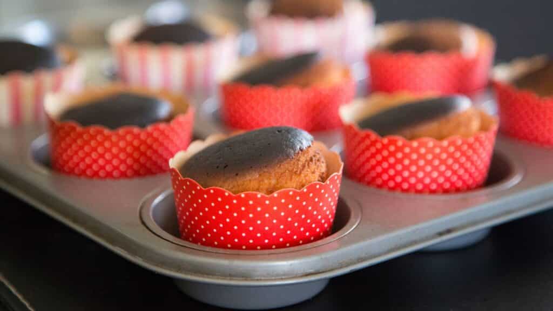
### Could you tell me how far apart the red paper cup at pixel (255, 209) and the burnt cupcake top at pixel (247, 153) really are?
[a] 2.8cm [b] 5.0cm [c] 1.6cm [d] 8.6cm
[a]

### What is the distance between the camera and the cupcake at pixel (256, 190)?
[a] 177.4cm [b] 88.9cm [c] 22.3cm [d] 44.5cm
[d]

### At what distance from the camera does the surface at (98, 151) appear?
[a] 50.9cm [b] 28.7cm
[a]

